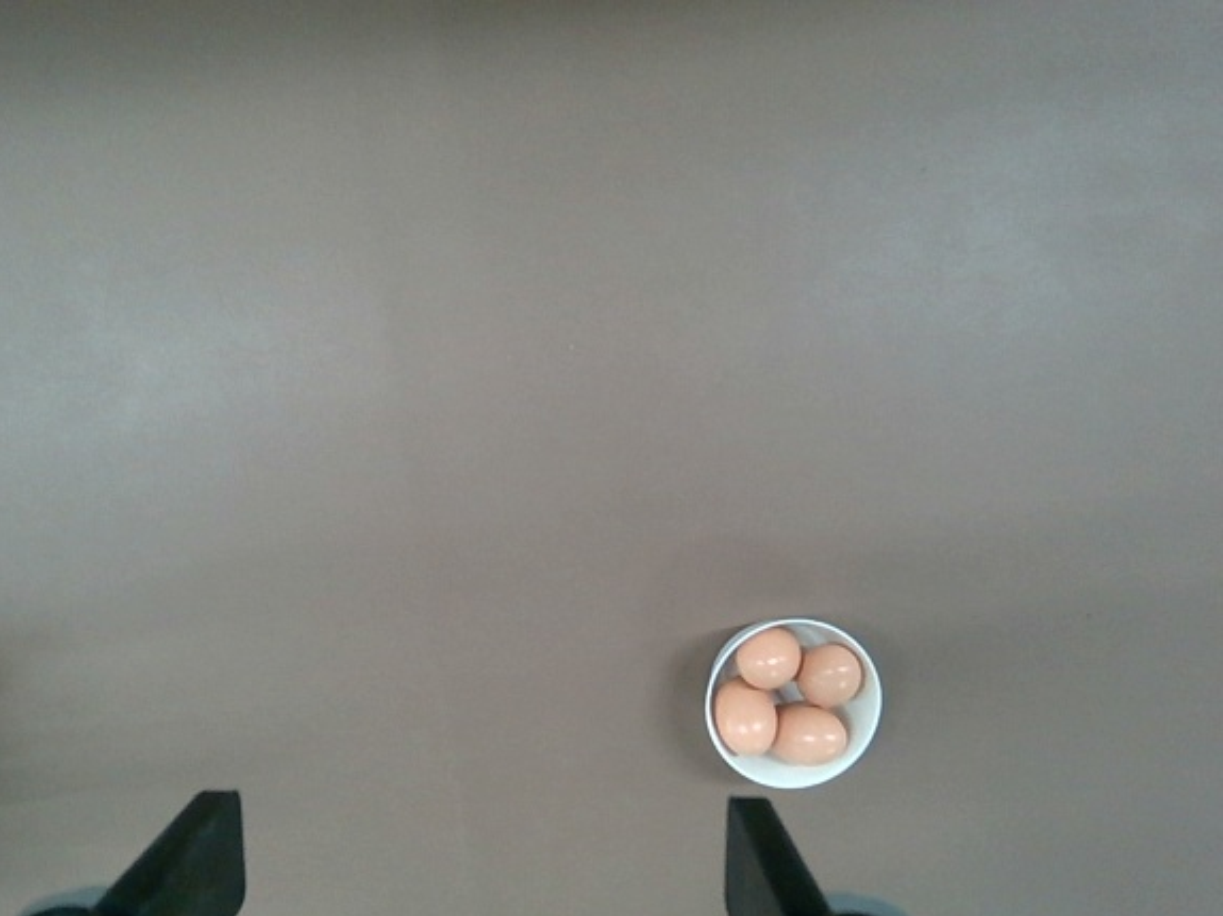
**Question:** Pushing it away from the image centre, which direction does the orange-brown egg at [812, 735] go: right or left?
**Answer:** right

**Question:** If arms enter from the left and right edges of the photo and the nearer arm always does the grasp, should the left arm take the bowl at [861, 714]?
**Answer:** no

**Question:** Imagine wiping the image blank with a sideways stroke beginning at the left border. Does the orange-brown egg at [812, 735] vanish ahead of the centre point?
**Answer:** no

